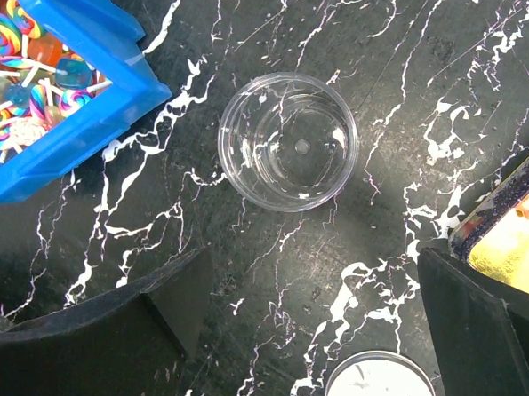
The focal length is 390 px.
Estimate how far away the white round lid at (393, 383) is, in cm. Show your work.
Real span ≈ 7.6 cm
Edge pixels: (328, 383), (430, 383)
Apparent span = 430 - 328 = 102 px
Distance from the camera = focal length × real span / apparent span = 390 × 7.6 / 102 = 29.1 cm
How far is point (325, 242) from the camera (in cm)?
29.1
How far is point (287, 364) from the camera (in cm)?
30.6
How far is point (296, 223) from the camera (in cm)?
29.3
